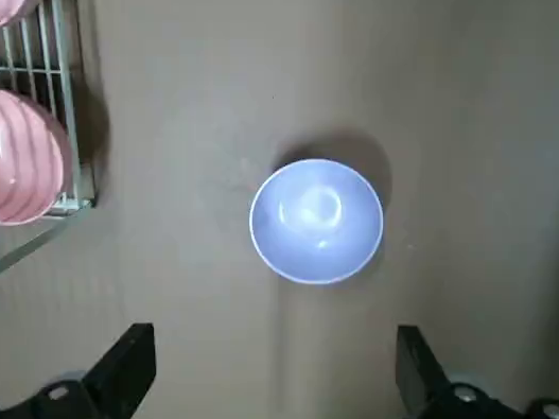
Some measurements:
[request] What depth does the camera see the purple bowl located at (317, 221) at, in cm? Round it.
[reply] I'd estimate 47 cm.
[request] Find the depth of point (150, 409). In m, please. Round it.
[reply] I'd say 0.59 m.
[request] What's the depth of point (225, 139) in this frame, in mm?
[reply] Around 455 mm.
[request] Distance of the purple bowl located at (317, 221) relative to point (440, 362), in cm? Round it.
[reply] approx 25 cm
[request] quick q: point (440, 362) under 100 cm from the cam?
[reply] yep
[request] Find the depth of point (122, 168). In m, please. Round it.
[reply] It's about 0.48 m away.
